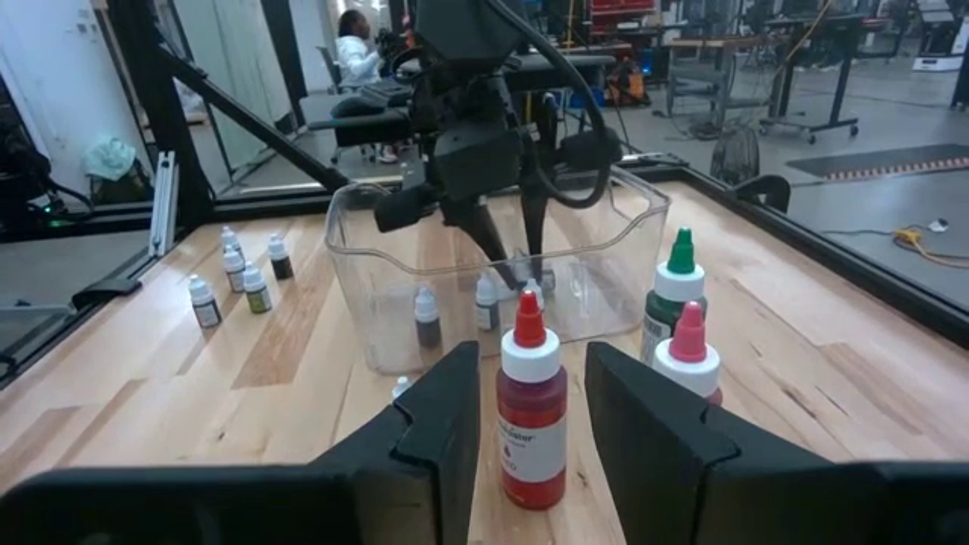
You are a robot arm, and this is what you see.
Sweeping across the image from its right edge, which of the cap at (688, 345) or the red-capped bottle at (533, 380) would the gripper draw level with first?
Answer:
The cap
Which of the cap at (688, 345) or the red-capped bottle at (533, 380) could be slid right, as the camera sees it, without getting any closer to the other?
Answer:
The cap
